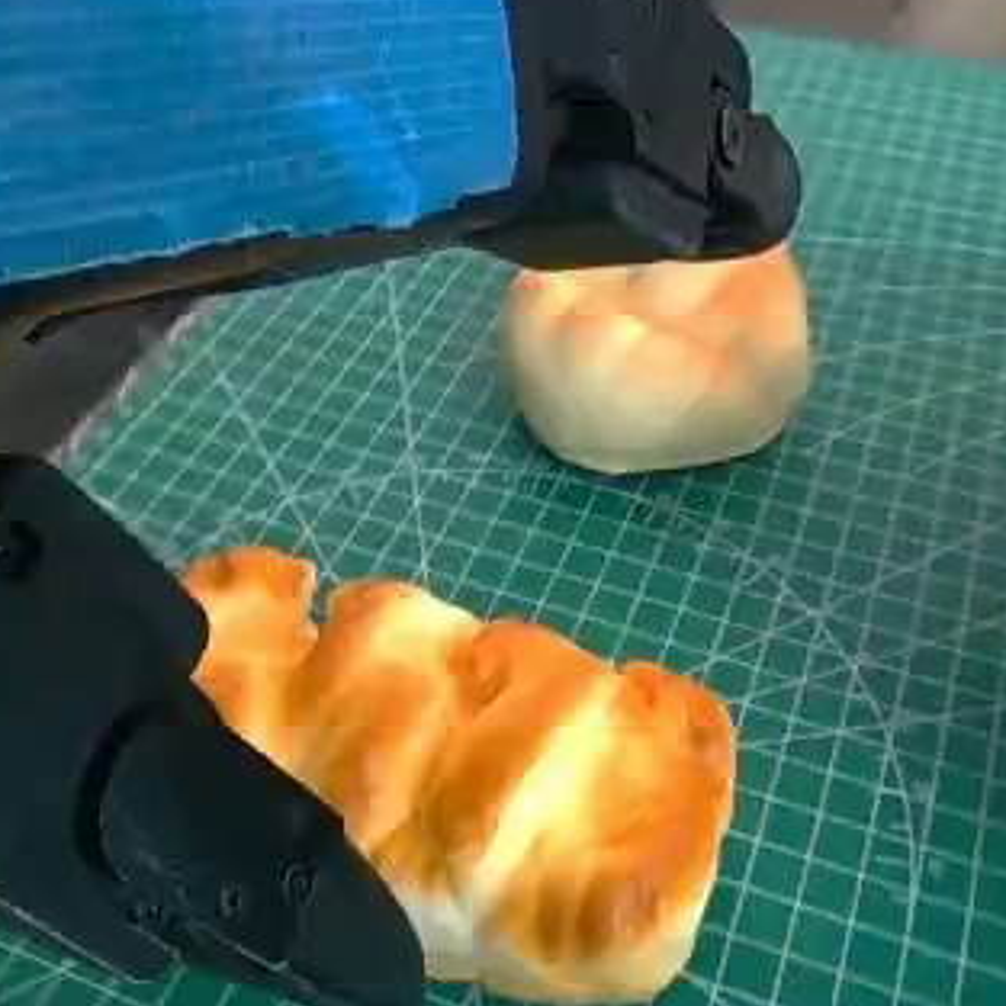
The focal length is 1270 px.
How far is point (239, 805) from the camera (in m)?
0.10
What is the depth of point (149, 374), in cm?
33.5
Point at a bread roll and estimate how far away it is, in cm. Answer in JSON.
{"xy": [663, 368], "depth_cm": 28.4}
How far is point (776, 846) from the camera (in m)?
0.23
